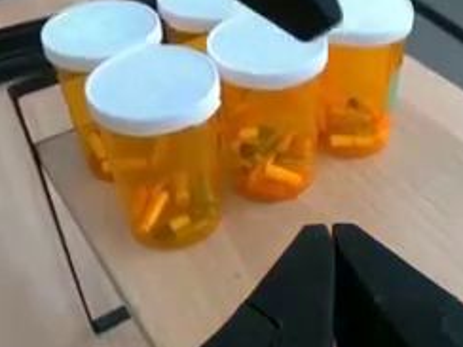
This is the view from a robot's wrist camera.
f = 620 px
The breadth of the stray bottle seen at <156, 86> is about 4 cm.
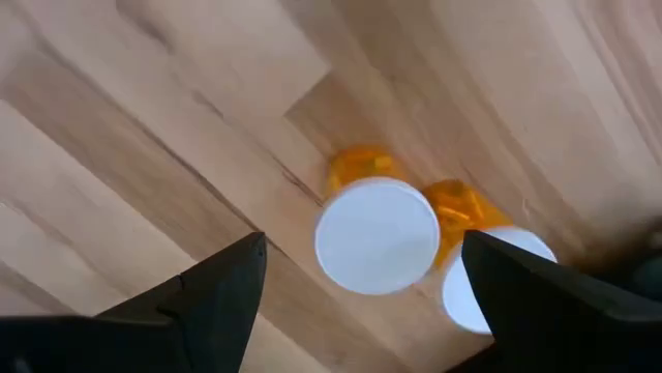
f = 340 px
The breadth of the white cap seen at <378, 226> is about 4 cm.
